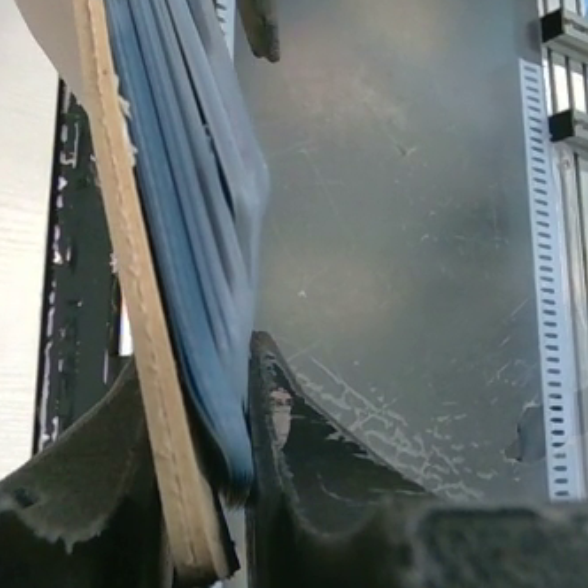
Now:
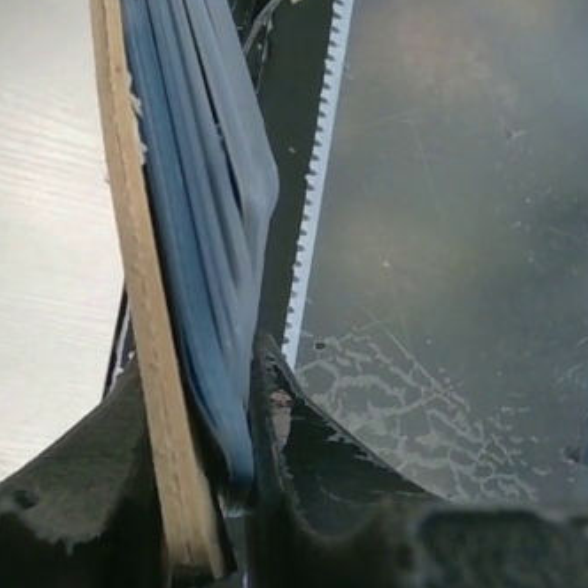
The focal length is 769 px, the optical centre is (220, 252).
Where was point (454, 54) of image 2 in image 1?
[338, 82]
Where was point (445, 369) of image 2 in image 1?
[376, 388]
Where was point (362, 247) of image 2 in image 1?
[276, 279]
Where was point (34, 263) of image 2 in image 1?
out of view
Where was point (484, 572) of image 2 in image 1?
on the gripper
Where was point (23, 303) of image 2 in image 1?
out of view
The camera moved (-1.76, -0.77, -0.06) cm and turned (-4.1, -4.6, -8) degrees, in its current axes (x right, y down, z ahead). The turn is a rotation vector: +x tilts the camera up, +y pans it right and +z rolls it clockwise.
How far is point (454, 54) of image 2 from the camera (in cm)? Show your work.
In image 1: (338, 82)
Lens distortion: small
Corrected for the turn = (338, 82) rotated by (4.1, 4.6, 8) degrees = (432, 43)
Disparity in x = 432 − 454 = -22 px
Pixels from centre = 432 − 220 = 212 px
Depth = (focal length × move right − pixels from centre × move ahead) ÷ disparity = (769 × (-1.76) − 212 × (-0.06)) ÷ (-22) = (-1353.44 − (-12.72)) ÷ (-22) = -1340.72 ÷ (-22) = 60.9 cm
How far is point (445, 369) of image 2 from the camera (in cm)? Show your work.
In image 1: (376, 388)
Lens distortion: small
Corrected for the turn = (376, 388) rotated by (4.1, 4.6, 8) degrees = (422, 359)
Disparity in x = 422 − 445 = -23 px
Pixels from centre = 422 − 220 = 202 px
Depth = (focal length × move right − pixels from centre × move ahead) ÷ disparity = (769 × (-1.76) − 202 × (-0.06)) ÷ (-23) = (-1353.44 − (-12.12)) ÷ (-23) = -1341.32 ÷ (-23) = 58.3 cm
